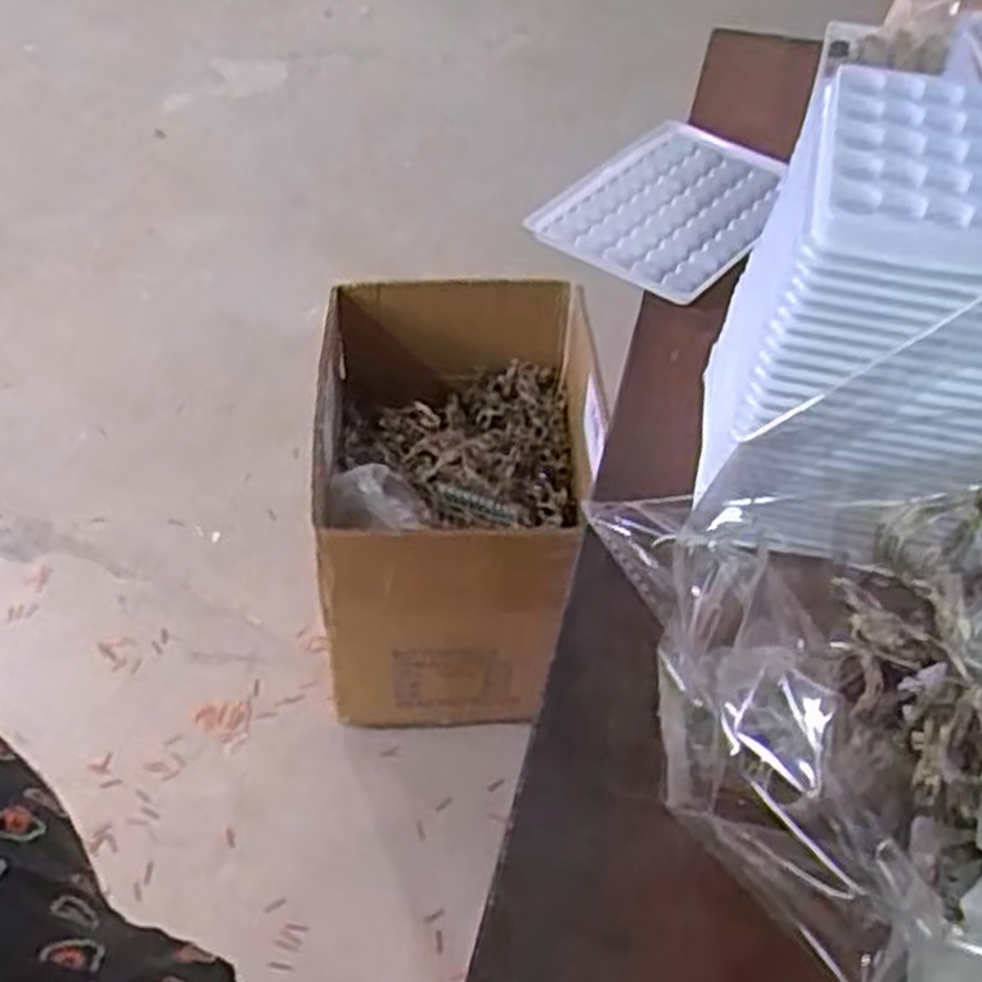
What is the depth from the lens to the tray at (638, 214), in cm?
50.0
